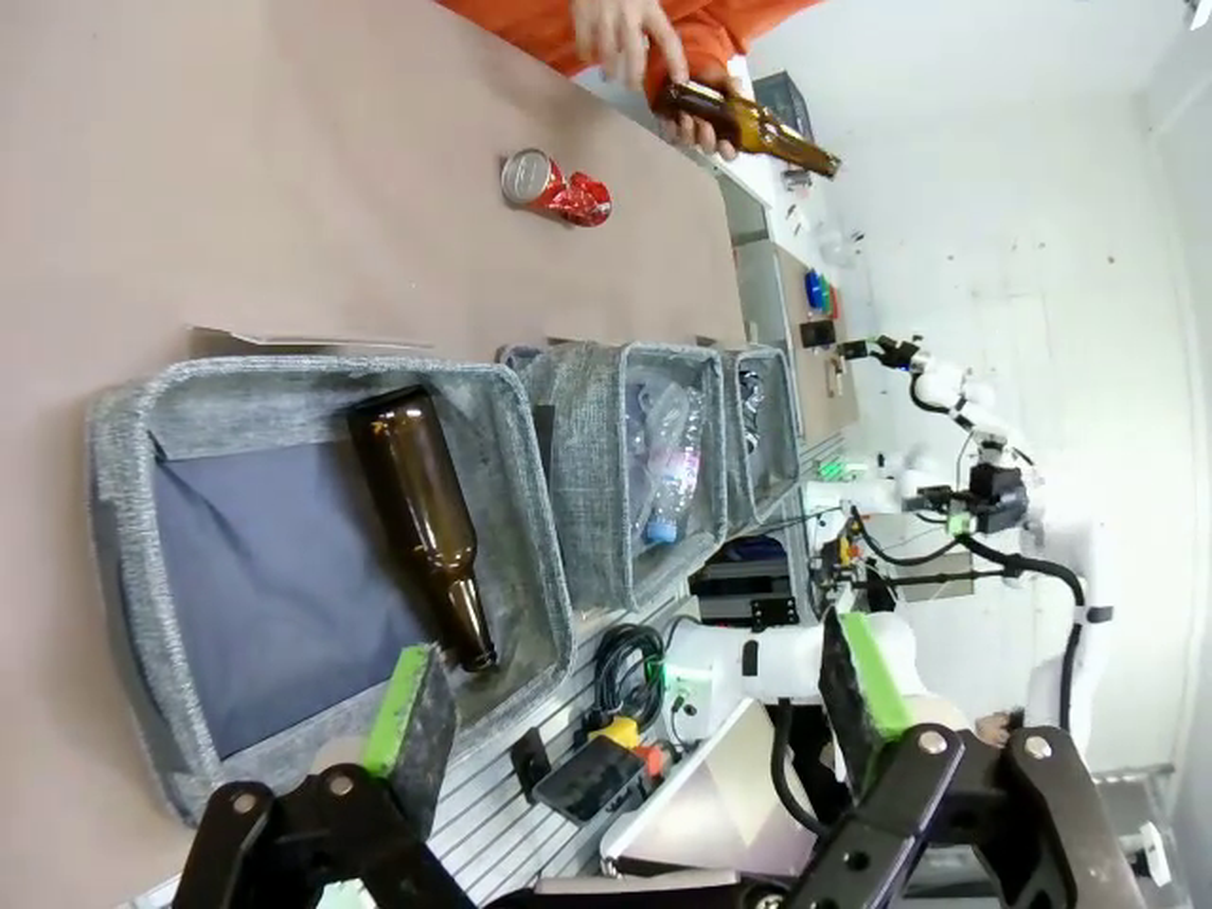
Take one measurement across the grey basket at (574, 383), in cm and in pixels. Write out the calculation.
Actual size ≈ 20.2 cm
Edge pixels: (620, 347), (632, 608)
Size in the image = √((632 - 620)² + (608 - 347)²) = 261 px
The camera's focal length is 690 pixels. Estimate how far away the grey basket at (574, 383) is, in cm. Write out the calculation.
Depth = focal length · actual size / size in the image = 690 · 20.2 / 261 = 53.4 cm
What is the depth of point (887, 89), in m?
2.864
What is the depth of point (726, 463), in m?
0.781
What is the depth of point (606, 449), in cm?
51.5
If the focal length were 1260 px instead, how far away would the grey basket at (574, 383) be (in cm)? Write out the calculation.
Depth = focal length · actual size / size in the image = 1260 · 20.2 / 261 = 97.5 cm
